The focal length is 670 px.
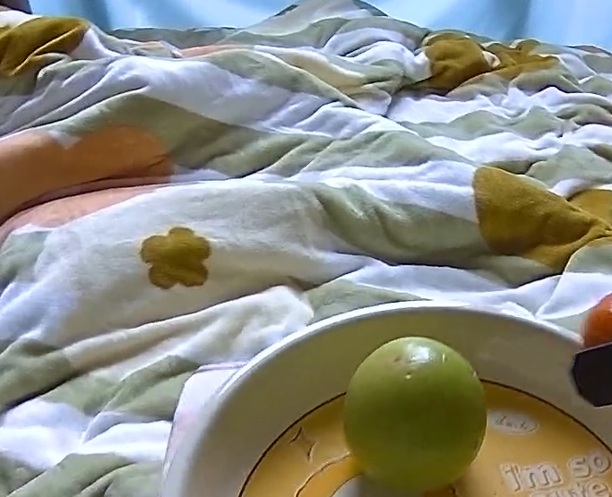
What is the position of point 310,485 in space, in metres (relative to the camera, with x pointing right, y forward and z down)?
(0.002, 0.232, 0.086)

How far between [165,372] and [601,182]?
0.542m

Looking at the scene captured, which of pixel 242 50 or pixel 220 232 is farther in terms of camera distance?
pixel 242 50

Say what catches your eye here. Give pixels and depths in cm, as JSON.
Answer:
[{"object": "green fruit", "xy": [416, 414], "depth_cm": 20.9}, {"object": "striped flowered blanket", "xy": [71, 241], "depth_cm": 61.5}, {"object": "cream plate", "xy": [187, 492], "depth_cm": 20.3}]

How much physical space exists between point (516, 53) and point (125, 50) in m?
0.624

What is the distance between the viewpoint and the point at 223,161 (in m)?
0.768

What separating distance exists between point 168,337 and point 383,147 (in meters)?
0.327

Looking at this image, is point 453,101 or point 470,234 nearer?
point 470,234

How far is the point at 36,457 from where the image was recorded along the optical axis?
46.9cm

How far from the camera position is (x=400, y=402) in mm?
210

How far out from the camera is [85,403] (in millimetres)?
522

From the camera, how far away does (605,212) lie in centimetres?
68.2

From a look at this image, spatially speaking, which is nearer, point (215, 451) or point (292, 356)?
point (215, 451)

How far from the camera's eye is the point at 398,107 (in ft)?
3.062

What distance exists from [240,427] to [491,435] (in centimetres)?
9.8

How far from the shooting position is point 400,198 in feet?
2.156

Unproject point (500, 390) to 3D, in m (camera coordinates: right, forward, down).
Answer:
(0.081, 0.263, 0.056)

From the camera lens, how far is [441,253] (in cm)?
64.1
